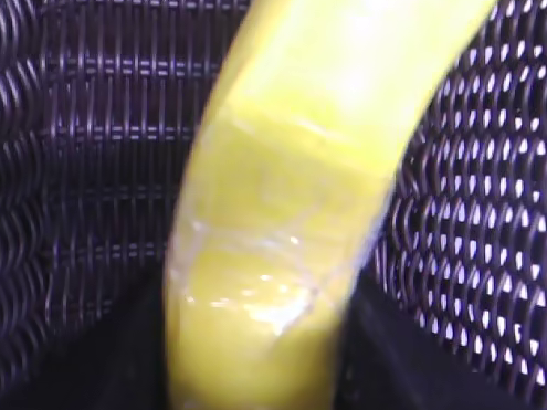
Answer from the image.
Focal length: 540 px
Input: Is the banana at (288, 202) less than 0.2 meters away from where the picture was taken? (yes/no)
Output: Yes.
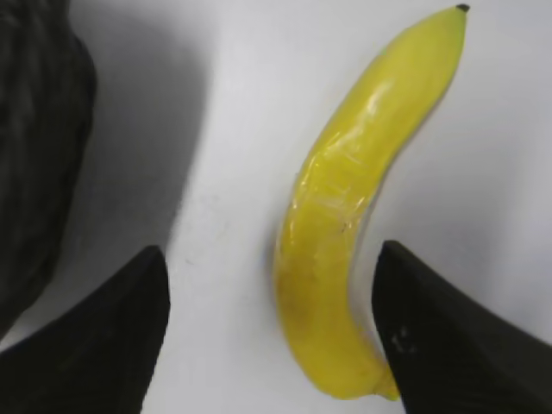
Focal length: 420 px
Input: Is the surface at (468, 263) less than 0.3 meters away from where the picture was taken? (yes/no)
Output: Yes.
